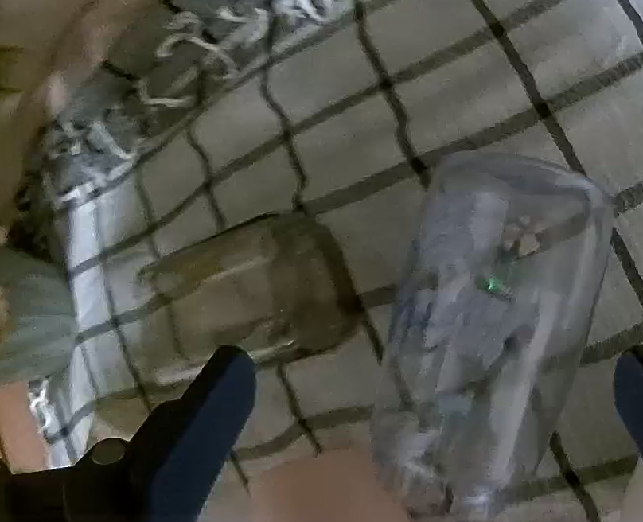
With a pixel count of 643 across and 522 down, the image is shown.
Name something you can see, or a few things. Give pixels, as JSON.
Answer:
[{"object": "smoky glass", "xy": [259, 296]}, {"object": "clear printed plastic cup", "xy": [489, 329]}]

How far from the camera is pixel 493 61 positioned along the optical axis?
0.679ft

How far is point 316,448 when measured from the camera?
242 mm

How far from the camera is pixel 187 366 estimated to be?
0.964ft

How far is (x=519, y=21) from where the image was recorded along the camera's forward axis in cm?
20.1

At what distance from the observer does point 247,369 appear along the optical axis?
0.111 m

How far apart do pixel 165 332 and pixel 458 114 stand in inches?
8.69

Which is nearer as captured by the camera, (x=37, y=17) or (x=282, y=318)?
(x=282, y=318)

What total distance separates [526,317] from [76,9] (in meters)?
0.347

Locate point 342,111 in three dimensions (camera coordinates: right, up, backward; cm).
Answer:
(0.9, 7.7, -24.7)

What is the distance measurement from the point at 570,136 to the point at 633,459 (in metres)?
0.145

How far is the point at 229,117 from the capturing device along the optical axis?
288 millimetres

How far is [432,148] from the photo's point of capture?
0.220 m

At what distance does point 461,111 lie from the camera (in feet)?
0.701

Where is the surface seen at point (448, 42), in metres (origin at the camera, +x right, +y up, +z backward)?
(0.060, 0.108, -0.220)

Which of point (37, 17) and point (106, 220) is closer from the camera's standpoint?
point (37, 17)

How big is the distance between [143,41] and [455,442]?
290mm

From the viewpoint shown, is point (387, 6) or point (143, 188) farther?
point (143, 188)
